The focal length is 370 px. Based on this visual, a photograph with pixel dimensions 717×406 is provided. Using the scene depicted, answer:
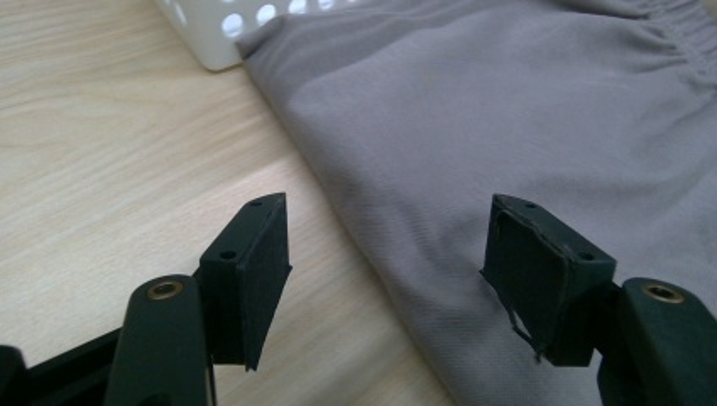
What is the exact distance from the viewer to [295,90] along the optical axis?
13.6 centimetres

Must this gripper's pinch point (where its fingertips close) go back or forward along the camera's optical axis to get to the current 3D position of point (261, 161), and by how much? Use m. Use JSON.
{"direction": "forward", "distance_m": 0.029}

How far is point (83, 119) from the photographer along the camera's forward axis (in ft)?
0.456

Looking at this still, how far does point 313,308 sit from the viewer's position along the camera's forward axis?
120 millimetres

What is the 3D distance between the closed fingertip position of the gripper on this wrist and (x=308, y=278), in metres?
0.034

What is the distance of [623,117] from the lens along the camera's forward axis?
0.548 feet

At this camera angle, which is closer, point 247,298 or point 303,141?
point 247,298

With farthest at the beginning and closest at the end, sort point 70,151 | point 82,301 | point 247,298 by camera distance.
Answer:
1. point 70,151
2. point 82,301
3. point 247,298

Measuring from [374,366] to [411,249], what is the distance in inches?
1.54

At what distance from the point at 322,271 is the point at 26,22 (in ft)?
0.550

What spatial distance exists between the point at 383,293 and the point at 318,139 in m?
0.058

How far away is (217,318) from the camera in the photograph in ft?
0.224

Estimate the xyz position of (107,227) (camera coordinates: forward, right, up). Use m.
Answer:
(0.121, -0.084, -0.008)

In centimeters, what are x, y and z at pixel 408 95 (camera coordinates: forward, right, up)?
(13.6, 1.8, 4.0)

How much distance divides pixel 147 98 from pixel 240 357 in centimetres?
12.4

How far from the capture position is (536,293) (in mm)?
78

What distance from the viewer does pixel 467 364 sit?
0.093 meters

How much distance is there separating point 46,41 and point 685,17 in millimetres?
306

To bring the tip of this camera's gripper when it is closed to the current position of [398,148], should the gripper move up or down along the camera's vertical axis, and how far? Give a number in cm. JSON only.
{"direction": "up", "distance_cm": 2.5}

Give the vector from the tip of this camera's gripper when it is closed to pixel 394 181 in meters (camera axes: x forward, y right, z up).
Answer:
(0.003, 0.002, 0.014)

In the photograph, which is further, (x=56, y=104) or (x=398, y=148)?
(x=56, y=104)

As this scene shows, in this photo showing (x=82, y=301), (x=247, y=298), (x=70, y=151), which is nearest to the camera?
(x=247, y=298)

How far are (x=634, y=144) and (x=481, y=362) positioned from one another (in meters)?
0.133

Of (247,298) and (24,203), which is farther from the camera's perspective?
(24,203)

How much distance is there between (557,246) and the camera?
0.238ft

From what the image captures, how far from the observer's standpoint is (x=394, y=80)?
0.140 metres

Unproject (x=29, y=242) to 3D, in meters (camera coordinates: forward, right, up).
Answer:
(0.115, -0.104, -0.012)
